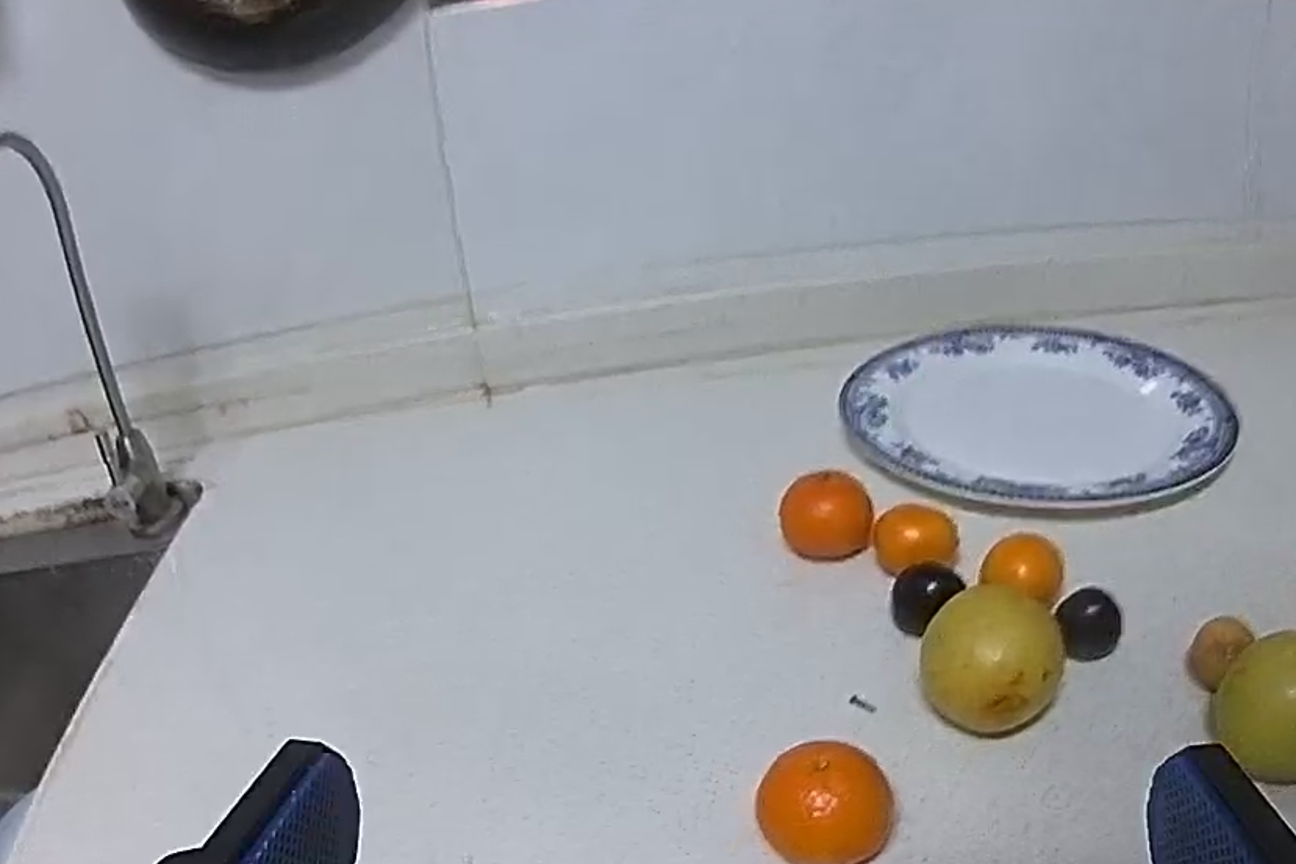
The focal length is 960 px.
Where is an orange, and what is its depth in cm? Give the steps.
Position in the image: (821, 800)
Opposite edges: (755, 806), (893, 806)
Span in the image = 893 - 755 = 138 px
True span ≈ 3.9 cm
Distance from the camera = focal length × true span / span in the image = 960 × 3.9 / 138 = 27.1 cm
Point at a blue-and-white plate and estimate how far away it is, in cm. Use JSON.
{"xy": [985, 413], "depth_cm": 51.6}
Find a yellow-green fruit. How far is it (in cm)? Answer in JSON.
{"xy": [1281, 710], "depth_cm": 25.8}
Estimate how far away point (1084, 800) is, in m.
0.280
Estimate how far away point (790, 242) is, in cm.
60.4
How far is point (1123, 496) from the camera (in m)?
0.411
